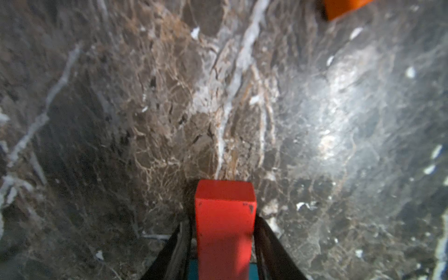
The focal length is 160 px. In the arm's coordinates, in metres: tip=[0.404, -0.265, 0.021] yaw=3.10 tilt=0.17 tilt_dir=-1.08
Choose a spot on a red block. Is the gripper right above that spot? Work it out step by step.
Red block: at (225, 230)
Going straight down, the gripper lands at: (220, 224)
Offset right in the image ~ 0.004 m
Offset up in the image ~ 0.011 m (measured parallel to the ground, though from here the point appears below the landing spot)
Image right, in the arm's axes = (cos(yaw), sin(yaw)) = (cos(3.10), sin(3.10)) = (-0.999, 0.042)
Image up, in the arm's axes = (-sin(yaw), cos(yaw)) = (-0.042, -0.999)
Move = offset right * image right + offset up * image up = 0.004 * (-0.999, 0.042) + 0.011 * (-0.042, -0.999) = (-0.004, -0.011) m
Target = tip + move = (0.404, -0.265) + (-0.004, -0.011) = (0.400, -0.276) m
Distance to move = sqrt((-0.004)**2 + (-0.011)**2) = 0.012 m
Lined up (within 0.02 m)? 0.012 < 0.02, so yes
